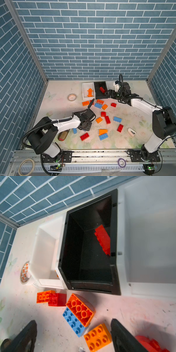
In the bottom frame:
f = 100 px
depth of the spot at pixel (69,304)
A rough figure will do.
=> 227 mm
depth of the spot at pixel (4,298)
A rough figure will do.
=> 426 mm
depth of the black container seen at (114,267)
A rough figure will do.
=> 165 mm
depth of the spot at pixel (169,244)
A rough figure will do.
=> 211 mm
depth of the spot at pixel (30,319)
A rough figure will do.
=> 312 mm
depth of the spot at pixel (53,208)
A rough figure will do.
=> 440 mm
